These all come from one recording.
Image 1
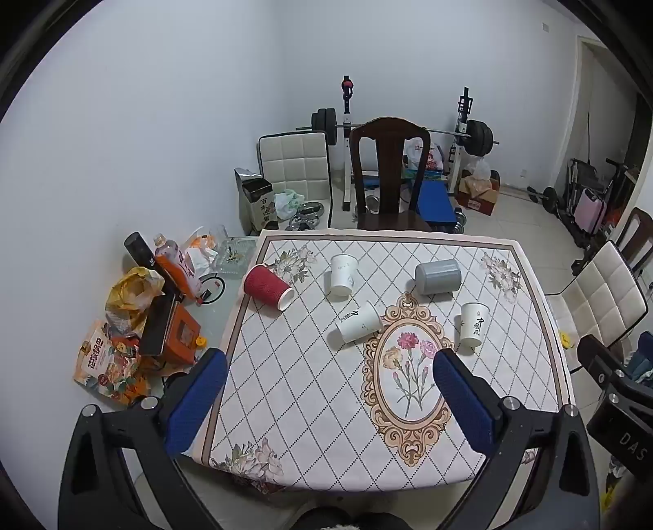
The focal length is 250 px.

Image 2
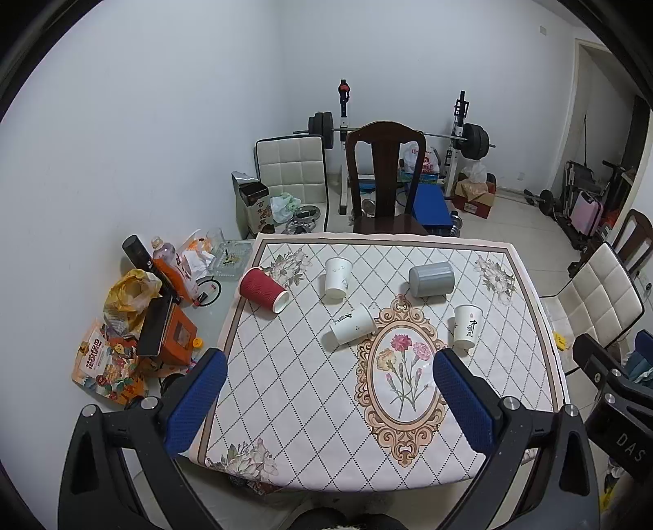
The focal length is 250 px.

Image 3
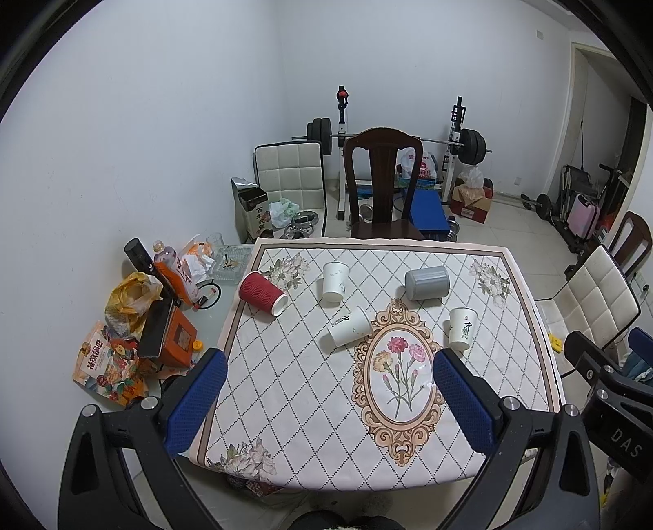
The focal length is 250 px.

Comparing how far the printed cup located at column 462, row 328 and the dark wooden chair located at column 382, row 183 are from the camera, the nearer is the printed cup.
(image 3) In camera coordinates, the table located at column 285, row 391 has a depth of 0.439 metres.
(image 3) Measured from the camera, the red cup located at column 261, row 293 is 0.538 metres away.
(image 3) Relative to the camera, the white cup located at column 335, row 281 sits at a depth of 0.562 metres.
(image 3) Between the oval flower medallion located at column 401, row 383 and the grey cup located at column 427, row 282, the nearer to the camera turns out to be the oval flower medallion.
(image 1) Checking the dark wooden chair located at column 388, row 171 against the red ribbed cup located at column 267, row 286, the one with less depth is the red ribbed cup.
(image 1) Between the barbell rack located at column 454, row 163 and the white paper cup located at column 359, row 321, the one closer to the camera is the white paper cup.
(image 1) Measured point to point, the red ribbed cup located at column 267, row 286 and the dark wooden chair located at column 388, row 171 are 0.869 metres apart.
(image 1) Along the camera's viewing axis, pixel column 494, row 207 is 1.853 metres out.
